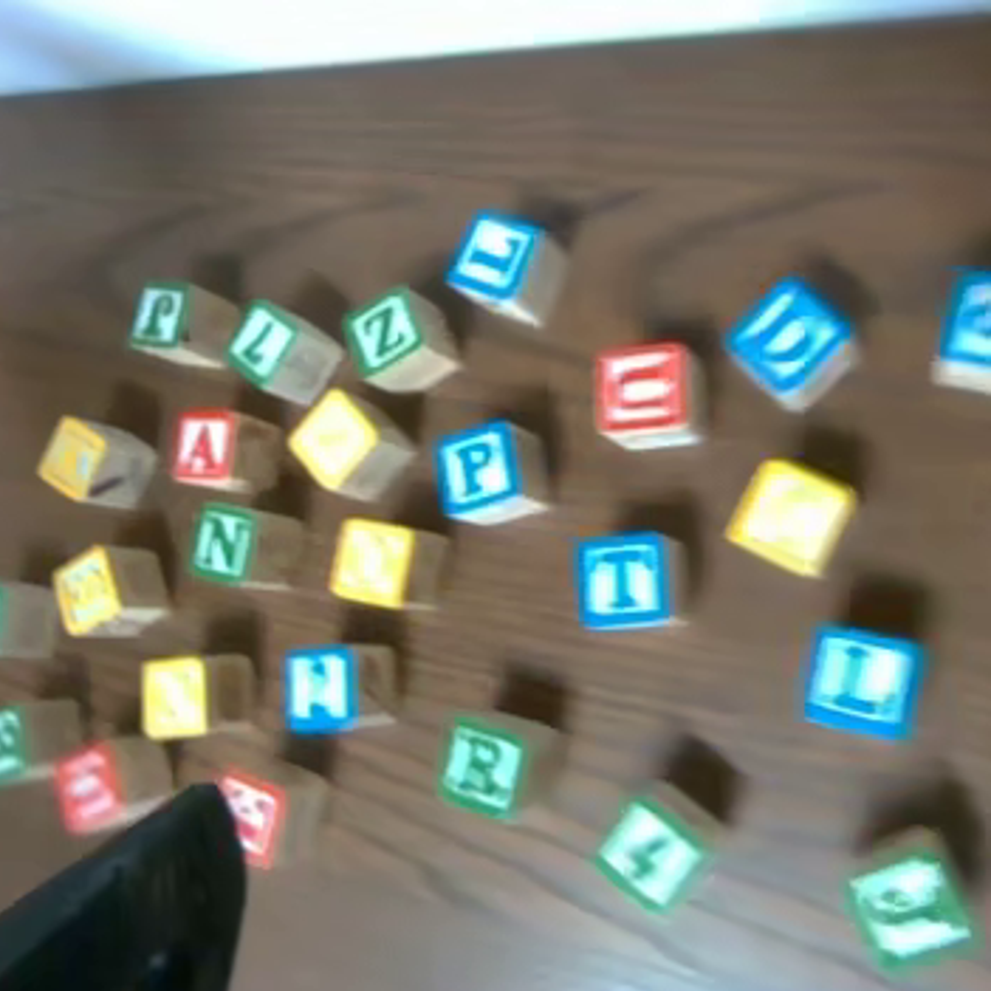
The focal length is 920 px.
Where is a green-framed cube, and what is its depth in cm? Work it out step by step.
Pixel: (402, 340)
Edge pixels: (378, 297), (424, 387)
Size in pixels = √((424 - 378)² + (387 - 297)²) = 101 px
Actual size ≈ 4.0 cm
Depth = focal length × actual size / size in pixels = 920 × 4.0 / 101 = 36.4 cm
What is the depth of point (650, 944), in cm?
32.3
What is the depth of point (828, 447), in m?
0.326
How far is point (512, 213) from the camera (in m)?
0.381
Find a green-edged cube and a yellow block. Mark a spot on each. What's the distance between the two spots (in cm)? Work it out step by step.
Green-edged cube: pixel (902, 893), depth ≈ 27.1 cm
Yellow block: pixel (797, 506), depth ≈ 29.7 cm
Difference across the image ≈ 11.8 cm
Depth difference = 29.7 - 27.1 = 2.6 cm
Total distance = √(difference across the image² + depth difference²) = √(11.8² + 2.6²) = 12.1 cm
